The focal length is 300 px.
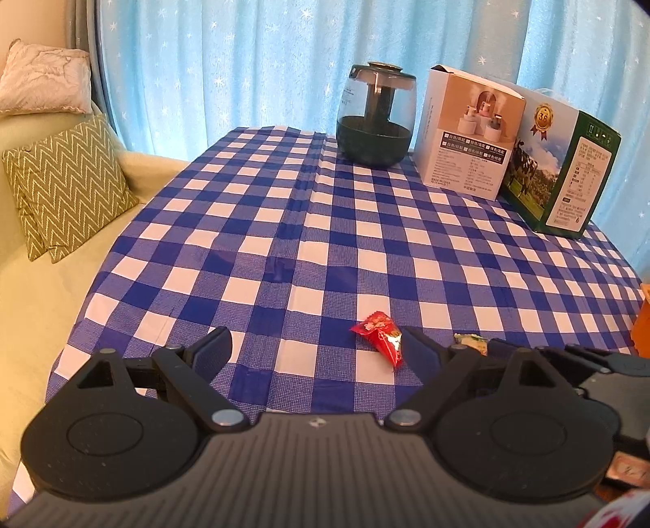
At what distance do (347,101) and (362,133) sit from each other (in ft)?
0.20

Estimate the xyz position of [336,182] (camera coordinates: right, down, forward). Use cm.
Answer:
(2.8, -10.4, 41.4)

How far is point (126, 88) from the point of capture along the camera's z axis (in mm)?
853

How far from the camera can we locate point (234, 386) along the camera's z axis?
0.596 ft

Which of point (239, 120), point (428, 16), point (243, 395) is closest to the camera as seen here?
point (243, 395)

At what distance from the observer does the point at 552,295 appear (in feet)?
0.90

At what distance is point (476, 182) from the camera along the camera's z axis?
0.43 meters

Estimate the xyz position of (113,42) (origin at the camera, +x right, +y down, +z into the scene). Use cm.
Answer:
(-74.8, -79.0, 71.1)

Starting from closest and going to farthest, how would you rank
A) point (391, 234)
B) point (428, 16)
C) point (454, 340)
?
point (454, 340) → point (391, 234) → point (428, 16)

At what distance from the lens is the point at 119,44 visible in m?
0.72

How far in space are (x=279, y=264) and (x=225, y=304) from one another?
64 mm

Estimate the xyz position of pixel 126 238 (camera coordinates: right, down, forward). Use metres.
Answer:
(-0.201, -0.019, 0.274)

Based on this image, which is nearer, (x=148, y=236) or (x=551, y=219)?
(x=148, y=236)

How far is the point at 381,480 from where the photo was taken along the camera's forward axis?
4.2 cm

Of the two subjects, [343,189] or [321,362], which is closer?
[321,362]

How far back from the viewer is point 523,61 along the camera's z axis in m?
0.50

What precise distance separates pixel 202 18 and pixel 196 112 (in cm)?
32.3

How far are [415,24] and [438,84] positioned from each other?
0.34 metres

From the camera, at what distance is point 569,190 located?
326mm

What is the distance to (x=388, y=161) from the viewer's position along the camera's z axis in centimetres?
45.8

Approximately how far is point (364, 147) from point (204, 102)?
63.3 cm

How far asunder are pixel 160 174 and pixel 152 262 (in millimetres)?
743

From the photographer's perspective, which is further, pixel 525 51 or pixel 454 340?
pixel 525 51
